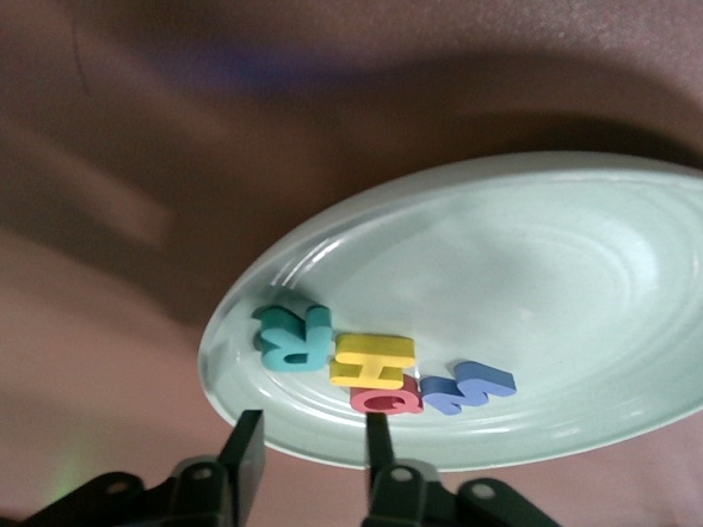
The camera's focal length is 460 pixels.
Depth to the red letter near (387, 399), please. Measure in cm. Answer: 21.3cm
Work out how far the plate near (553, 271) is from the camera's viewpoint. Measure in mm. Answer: 158mm
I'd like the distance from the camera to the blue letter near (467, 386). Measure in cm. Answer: 20.4cm
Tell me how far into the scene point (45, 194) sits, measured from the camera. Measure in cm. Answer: 12.9cm
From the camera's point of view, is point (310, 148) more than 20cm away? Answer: no
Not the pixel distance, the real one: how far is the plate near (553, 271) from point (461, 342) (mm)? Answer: 50mm
